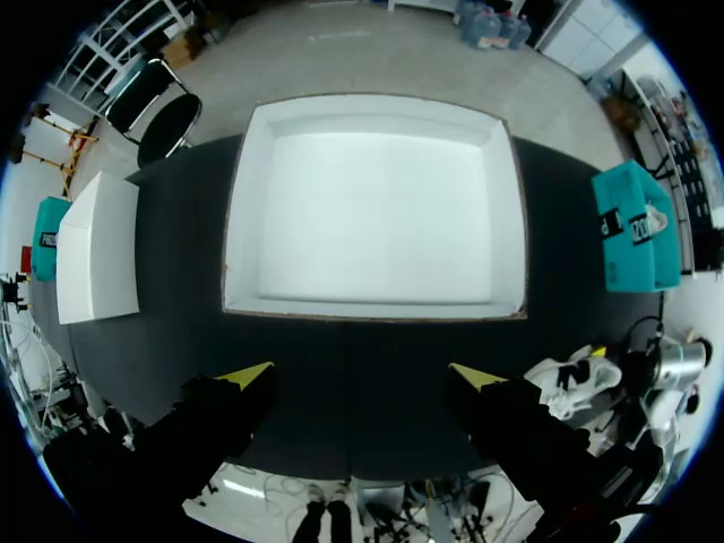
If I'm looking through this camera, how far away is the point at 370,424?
34.9 cm.

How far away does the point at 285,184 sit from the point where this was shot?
34.9 cm.

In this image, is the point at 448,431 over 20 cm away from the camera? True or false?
True.

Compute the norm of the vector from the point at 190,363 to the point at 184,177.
37.1 cm.

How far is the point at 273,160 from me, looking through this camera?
34.9 cm.

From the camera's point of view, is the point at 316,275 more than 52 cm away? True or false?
False.

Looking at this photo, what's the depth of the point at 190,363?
35.0 cm.

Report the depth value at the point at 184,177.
35.1 cm.

